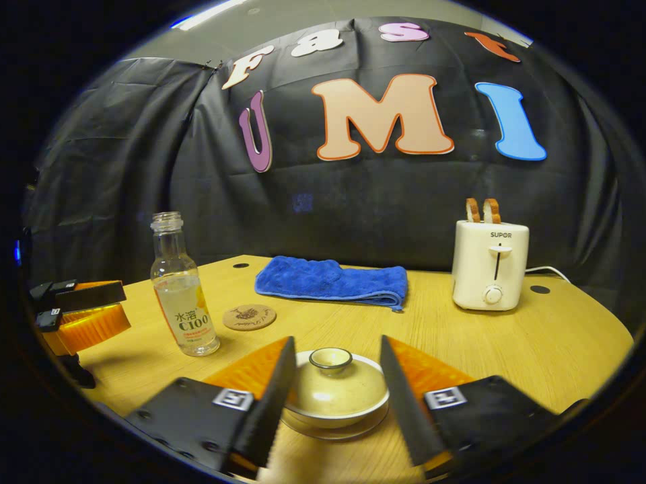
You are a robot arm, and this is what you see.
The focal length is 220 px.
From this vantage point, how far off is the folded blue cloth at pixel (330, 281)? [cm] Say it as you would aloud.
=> Forty-six centimetres
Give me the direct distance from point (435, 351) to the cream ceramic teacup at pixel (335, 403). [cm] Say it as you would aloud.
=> Twenty centimetres
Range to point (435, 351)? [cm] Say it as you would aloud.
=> Twenty-two centimetres
